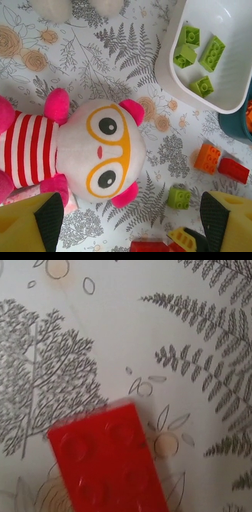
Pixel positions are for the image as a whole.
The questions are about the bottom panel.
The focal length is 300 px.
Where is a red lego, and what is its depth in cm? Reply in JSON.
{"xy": [118, 496], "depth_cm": 10.4}
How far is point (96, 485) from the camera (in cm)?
10.2
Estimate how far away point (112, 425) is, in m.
0.100
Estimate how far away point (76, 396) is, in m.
0.118
